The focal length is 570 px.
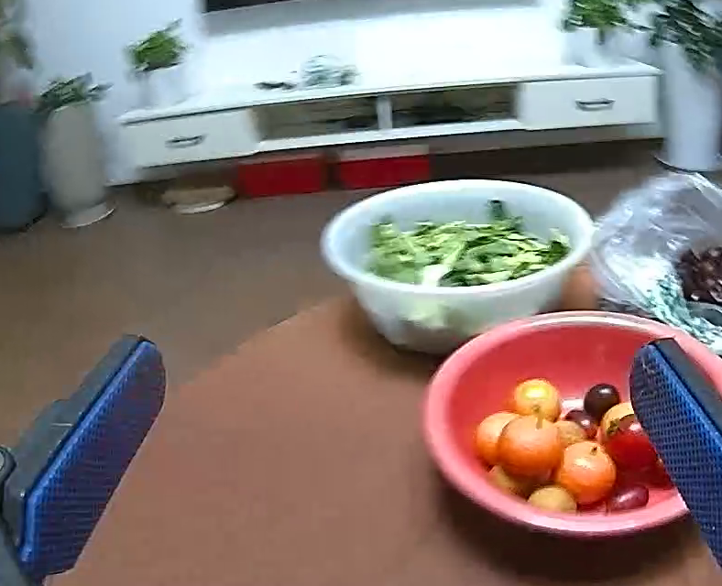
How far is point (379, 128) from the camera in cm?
202.9

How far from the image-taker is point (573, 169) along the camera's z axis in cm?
206.6

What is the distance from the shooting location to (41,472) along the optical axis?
0.239 feet

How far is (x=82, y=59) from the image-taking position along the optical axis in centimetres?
211.8

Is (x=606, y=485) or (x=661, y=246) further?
(x=661, y=246)

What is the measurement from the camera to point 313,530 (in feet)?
1.08

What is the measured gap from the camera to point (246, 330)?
4.718 feet

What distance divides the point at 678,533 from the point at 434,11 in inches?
83.84

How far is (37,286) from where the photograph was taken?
1740 millimetres

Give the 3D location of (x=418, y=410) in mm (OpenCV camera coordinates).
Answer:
(42, 89, 418)

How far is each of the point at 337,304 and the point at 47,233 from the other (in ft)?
6.84

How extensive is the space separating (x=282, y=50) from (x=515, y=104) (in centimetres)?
95.2

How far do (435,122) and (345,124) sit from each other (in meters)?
0.36

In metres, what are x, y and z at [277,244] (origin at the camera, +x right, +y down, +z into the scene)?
(-0.278, -0.158, 1.859)

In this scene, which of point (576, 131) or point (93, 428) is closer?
point (93, 428)

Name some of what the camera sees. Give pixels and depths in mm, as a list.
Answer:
- red bowl (488, 373): 381 mm
- round brown table (278, 556): 313 mm

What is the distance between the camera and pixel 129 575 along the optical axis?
0.983 feet

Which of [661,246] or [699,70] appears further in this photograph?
[699,70]
